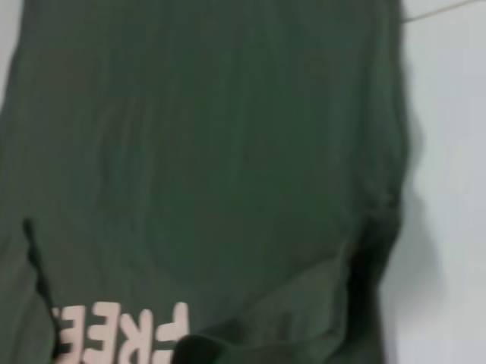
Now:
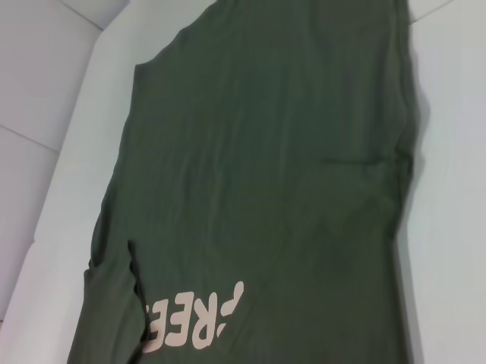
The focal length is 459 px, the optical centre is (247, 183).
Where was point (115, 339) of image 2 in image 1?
[12, 342]
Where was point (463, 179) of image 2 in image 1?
[463, 237]
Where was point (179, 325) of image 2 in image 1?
[101, 342]
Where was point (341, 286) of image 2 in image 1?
[313, 336]
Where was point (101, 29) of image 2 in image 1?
out of view
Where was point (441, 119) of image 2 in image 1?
[438, 156]
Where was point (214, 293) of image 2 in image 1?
[147, 311]
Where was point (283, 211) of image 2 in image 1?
[238, 227]
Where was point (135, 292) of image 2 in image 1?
[38, 291]
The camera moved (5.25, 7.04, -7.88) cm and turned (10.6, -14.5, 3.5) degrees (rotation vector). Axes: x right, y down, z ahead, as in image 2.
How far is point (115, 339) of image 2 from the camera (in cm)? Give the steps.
Same point in image 1: (12, 342)
Lens distortion: small
Corrected for the turn = (12, 342) rotated by (-10.6, 14.5, -3.5) degrees = (144, 436)
Shift in y = 436 - 339 = 97 px
Pixels from centre = 436 - 183 = 253 px
Depth = (focal length * move down - pixels from centre * move ahead) / shift = (459 * 7.04 - 253 * (-7.88)) / 97 = (3231.36 - (-1993.64)) / 97 = 5225 / 97 = 53.9 cm
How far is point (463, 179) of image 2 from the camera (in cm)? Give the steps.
Same point in image 1: (463, 237)
Lens distortion: small
Corrected for the turn = (463, 237) rotated by (-10.6, 14.5, -3.5) degrees = (649, 324)
Shift in x = 649 - 463 = 186 px
Pixels from centre = 649 - 247 = 402 px
Depth = (focal length * move right - pixels from centre * move ahead) / shift = (459 * 5.25 - 402 * (-7.88)) / 186 = (2409.75 - (-3167.76)) / 186 = 5577.51 / 186 = 30.0 cm
